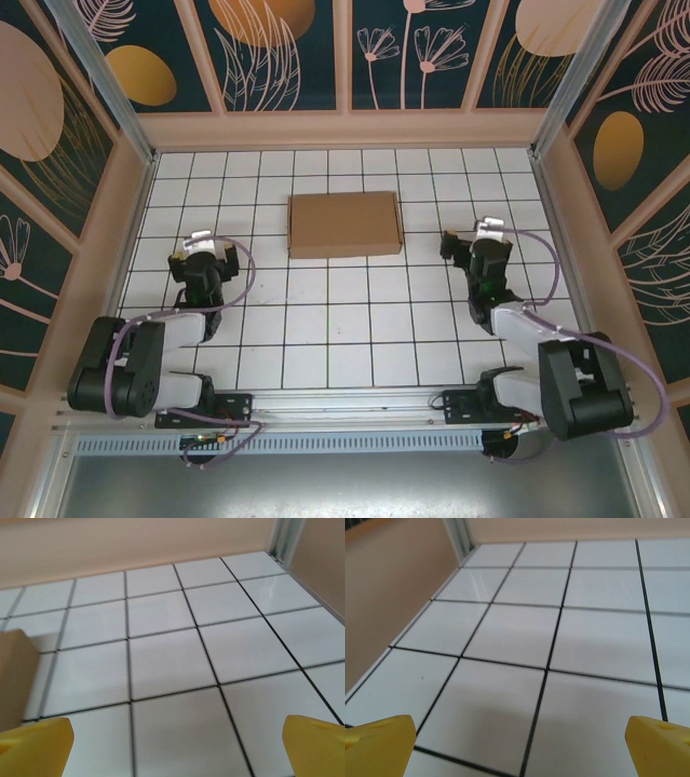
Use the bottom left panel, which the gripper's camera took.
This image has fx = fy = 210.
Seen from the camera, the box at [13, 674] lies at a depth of 230 millimeters.
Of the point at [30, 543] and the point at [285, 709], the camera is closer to the point at [285, 709].
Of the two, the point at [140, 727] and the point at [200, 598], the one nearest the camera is the point at [140, 727].
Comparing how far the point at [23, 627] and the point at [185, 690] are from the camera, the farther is the point at [23, 627].
